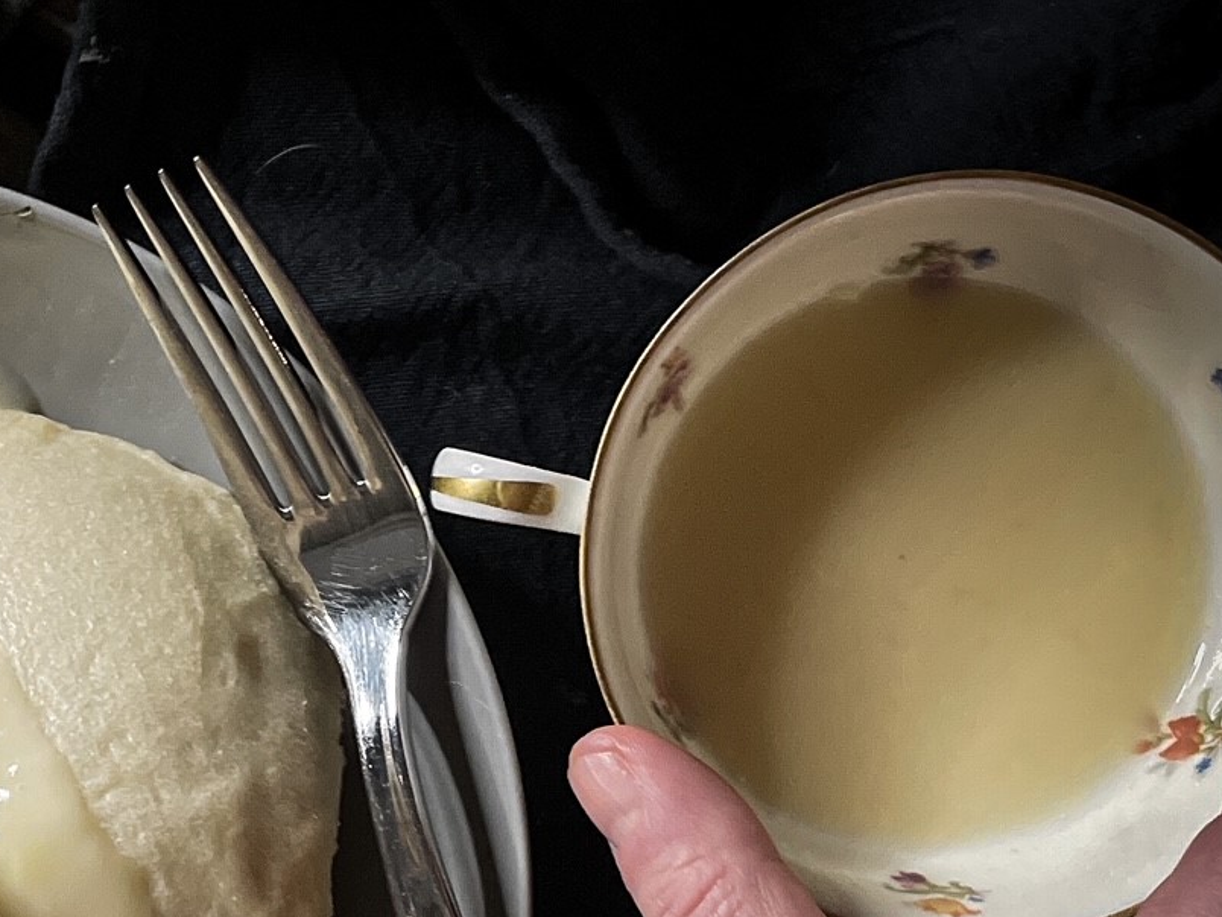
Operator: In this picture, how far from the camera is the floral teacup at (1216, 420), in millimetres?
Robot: Maybe 401 millimetres.
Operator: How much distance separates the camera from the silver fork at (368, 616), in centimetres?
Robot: That's 38.4 centimetres.
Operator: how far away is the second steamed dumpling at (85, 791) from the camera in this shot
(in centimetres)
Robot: Roughly 37.1 centimetres.
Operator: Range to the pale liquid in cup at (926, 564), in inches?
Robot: Somewhere near 16.0 inches.
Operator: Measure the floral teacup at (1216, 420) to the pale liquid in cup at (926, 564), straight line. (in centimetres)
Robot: 4.2 centimetres or so.
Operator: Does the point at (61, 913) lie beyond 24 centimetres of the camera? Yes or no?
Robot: Yes
